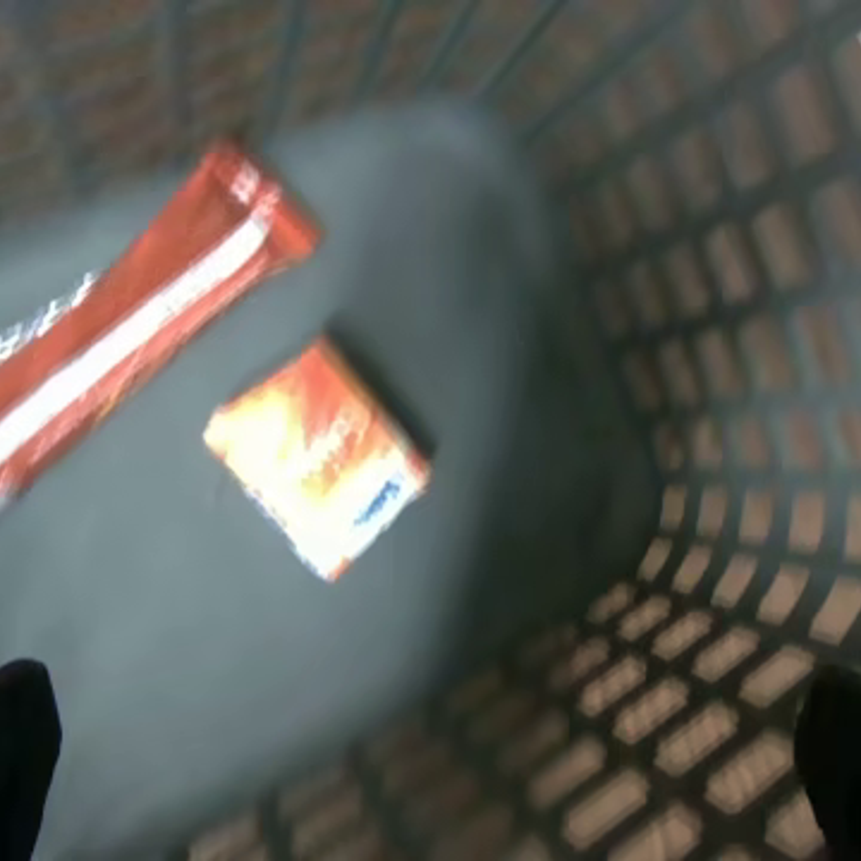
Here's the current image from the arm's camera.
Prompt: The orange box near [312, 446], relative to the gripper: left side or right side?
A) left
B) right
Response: A)

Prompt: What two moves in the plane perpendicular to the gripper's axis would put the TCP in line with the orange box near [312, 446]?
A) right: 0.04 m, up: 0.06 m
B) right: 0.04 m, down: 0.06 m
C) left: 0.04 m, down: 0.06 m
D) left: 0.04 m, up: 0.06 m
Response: C)

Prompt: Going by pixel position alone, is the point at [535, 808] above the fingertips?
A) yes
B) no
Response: B)

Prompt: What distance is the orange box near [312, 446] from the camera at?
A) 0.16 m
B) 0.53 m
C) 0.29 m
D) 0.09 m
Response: C)

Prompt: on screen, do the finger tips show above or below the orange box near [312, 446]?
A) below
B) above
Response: A)

